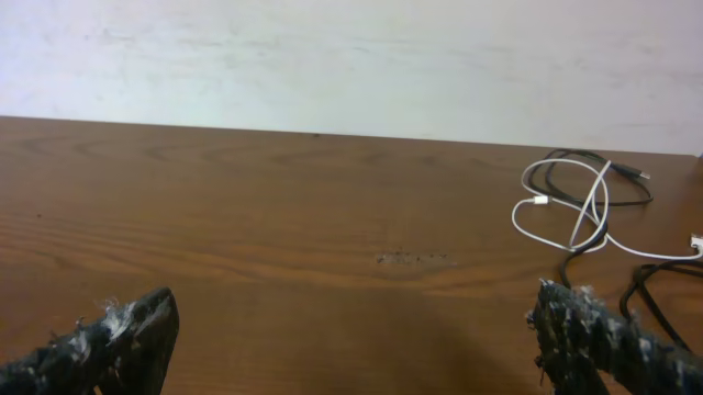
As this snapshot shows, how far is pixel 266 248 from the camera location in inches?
14.37

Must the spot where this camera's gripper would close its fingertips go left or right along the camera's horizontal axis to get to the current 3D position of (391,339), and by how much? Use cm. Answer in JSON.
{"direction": "right", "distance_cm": 3.4}

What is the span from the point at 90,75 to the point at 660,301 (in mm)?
825

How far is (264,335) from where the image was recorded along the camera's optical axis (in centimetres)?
28.0

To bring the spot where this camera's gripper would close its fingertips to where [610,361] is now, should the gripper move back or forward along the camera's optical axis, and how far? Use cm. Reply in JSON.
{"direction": "back", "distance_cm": 2.6}

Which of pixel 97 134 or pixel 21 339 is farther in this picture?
pixel 97 134

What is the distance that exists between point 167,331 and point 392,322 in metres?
0.232

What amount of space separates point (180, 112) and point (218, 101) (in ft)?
0.242

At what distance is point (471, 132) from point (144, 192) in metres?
0.503

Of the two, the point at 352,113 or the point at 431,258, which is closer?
the point at 431,258

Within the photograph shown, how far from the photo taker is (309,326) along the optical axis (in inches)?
11.36

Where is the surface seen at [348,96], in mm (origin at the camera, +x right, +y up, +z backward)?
(1, 164, -585)

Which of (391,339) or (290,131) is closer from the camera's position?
(391,339)

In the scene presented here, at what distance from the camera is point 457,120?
59.6 cm

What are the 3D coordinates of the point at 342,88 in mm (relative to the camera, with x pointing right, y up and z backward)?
(-10, 175, -579)

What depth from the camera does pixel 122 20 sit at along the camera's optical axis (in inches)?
21.46

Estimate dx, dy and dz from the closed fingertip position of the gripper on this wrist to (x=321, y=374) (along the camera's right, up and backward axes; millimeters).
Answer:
(-19, -93, -159)

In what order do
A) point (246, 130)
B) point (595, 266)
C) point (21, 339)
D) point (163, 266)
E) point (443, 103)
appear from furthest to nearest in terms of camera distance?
point (246, 130), point (443, 103), point (595, 266), point (163, 266), point (21, 339)

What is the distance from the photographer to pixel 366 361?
0.264 m

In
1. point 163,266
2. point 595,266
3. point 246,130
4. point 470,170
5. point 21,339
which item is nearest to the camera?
point 21,339

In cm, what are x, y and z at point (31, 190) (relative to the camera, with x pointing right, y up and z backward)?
(-39.5, 0.7, -44.0)

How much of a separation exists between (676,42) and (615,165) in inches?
7.46

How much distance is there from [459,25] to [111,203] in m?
0.526

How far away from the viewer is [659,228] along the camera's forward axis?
1.372 feet

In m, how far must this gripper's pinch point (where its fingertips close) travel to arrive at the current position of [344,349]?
0.196

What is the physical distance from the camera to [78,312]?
29.1 centimetres

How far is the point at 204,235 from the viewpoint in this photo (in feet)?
1.242
